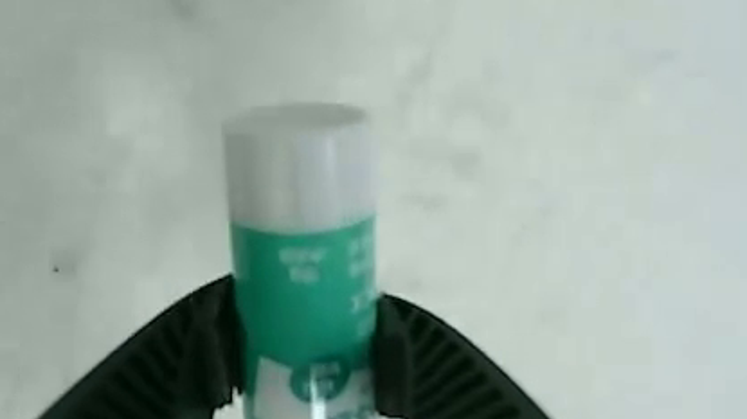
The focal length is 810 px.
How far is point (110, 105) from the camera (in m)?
0.165
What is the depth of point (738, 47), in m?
0.191
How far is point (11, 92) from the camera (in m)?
0.161
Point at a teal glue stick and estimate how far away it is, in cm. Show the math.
Position in the image: (301, 196)
Endpoints: (244, 367), (369, 362)
Apparent size = √((369 − 244)² + (367 − 362)²) = 125 px
Physical size ≈ 1.9 cm
Depth = focal length × physical size ÷ apparent size = 810 × 1.9 ÷ 125 = 12.3 cm
